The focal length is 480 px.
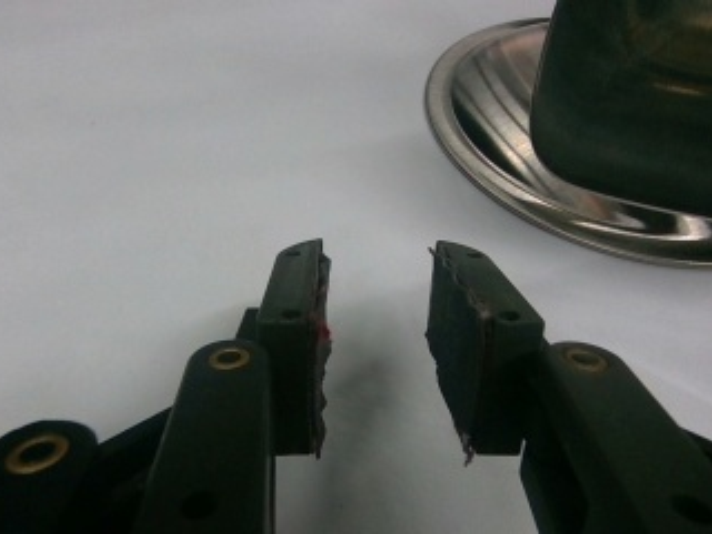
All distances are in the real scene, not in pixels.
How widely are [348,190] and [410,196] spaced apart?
0.068 ft

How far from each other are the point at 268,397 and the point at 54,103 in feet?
0.595

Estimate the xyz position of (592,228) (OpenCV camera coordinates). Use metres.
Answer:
(0.072, -0.012, 0.151)

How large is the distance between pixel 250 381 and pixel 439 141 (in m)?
0.137

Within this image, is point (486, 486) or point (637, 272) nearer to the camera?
point (486, 486)

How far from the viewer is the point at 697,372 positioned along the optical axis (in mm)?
127

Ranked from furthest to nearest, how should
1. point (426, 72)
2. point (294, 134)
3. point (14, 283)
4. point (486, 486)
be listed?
1. point (426, 72)
2. point (294, 134)
3. point (14, 283)
4. point (486, 486)

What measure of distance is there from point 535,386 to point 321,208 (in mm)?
102

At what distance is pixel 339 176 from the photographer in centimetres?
16.5

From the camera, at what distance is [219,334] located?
0.415 ft

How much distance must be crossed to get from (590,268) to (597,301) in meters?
0.012

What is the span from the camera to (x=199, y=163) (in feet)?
0.544

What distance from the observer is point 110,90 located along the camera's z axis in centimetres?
18.9

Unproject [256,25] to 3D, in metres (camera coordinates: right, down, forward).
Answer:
(-0.047, -0.113, 0.224)

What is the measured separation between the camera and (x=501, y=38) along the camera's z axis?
0.700 ft

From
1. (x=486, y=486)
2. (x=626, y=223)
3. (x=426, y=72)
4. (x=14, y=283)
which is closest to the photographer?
(x=486, y=486)

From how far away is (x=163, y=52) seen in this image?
208 mm

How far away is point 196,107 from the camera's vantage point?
0.184m

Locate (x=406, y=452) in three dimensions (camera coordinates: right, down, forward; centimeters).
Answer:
(1.1, 4.2, 11.1)

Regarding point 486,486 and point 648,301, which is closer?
point 486,486

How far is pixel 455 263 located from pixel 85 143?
0.148 metres

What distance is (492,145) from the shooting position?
0.171 metres

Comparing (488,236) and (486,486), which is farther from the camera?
(488,236)
